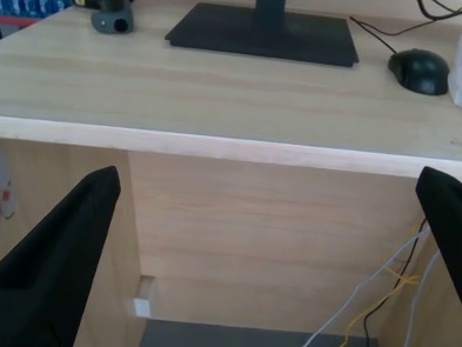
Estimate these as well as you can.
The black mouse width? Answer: Somewhere near 6.1 cm.
